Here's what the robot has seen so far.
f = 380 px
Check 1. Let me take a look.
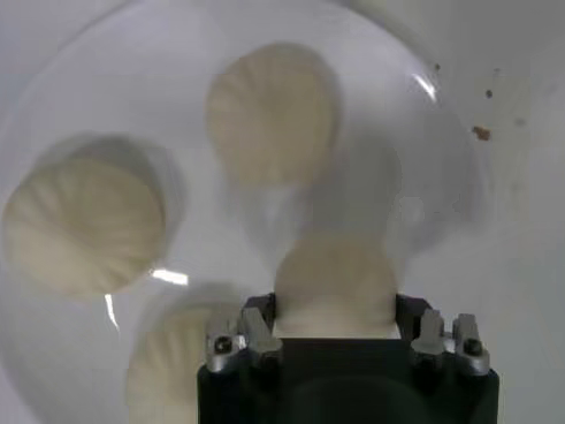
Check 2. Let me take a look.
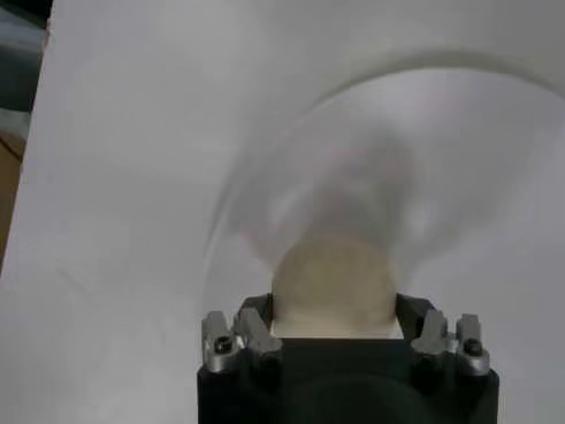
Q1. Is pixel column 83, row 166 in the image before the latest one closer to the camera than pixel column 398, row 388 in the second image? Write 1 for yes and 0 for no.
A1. 0

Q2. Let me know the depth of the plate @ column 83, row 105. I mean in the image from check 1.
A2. 25.5 cm

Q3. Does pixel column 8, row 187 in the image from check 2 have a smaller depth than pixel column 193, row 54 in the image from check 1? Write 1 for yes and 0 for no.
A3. 0

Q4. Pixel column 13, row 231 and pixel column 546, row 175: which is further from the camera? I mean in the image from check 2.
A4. Pixel column 13, row 231

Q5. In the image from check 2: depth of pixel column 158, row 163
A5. 27.1 cm

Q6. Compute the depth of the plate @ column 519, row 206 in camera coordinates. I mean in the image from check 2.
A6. 24.5 cm

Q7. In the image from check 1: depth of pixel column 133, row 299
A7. 27.4 cm

